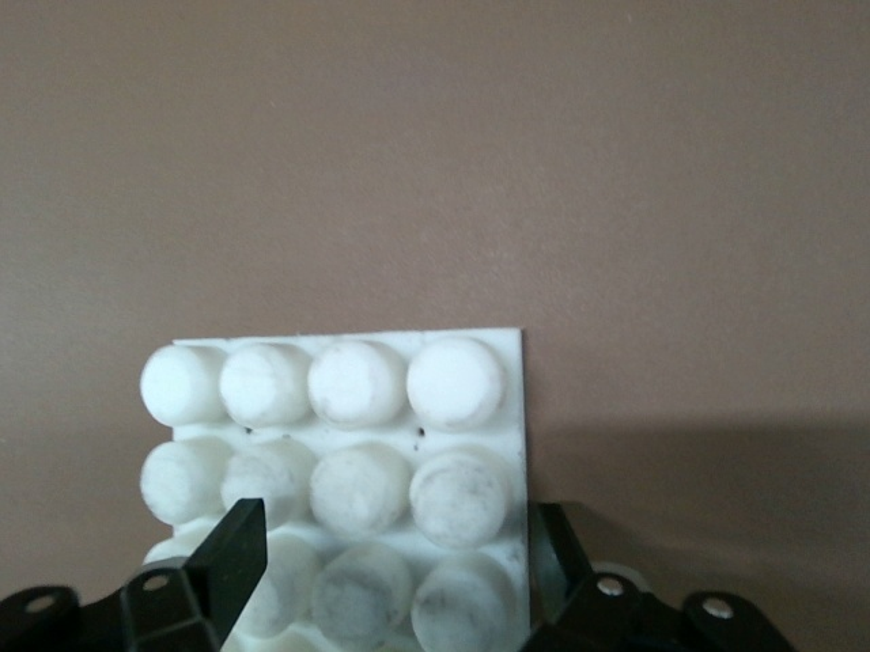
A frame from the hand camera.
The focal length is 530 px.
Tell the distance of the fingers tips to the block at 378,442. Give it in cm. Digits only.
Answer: 2.6
